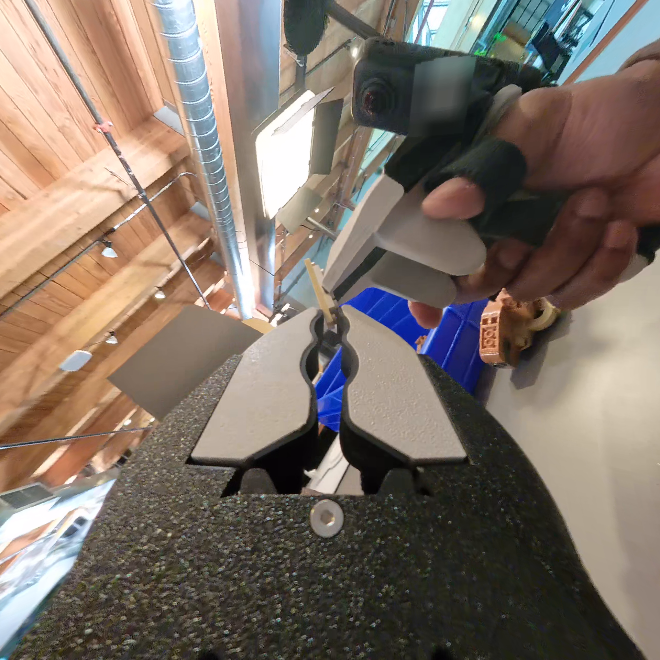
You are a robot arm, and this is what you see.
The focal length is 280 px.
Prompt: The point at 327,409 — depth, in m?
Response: about 0.38 m

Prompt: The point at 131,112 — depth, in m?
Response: about 2.37 m

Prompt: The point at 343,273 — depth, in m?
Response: about 0.13 m

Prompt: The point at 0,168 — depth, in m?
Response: about 1.87 m

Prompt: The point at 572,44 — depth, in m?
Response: about 3.63 m

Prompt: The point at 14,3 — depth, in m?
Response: about 1.52 m

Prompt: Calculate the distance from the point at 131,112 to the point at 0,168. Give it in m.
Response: about 1.05 m

